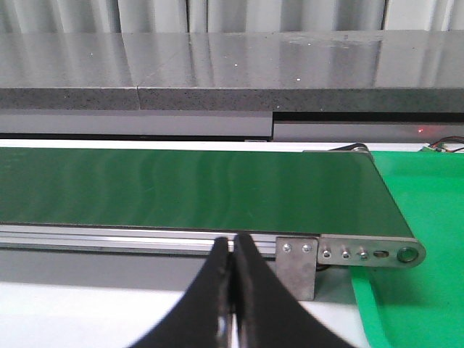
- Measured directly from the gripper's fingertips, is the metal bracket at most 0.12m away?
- no
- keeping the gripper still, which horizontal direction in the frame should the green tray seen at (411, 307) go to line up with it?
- left
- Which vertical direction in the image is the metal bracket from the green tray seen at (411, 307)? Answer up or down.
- up
